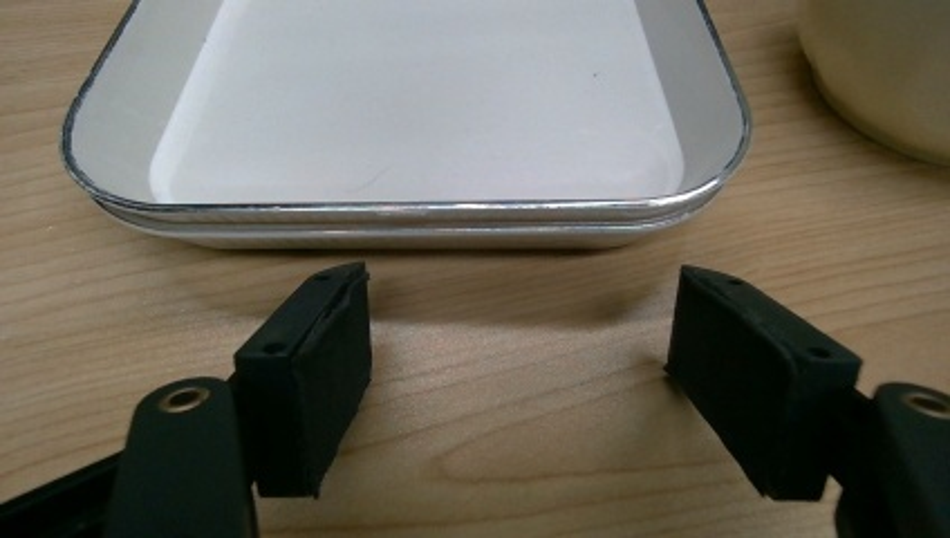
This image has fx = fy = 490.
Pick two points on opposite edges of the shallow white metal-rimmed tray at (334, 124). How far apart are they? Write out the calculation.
Physical size ≈ 15.0 cm
Opposite edges: (66, 124), (749, 124)
Size in the image = 749 − 66 = 683 px
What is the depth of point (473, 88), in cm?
14.3
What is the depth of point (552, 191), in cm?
12.4
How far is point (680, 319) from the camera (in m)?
0.088
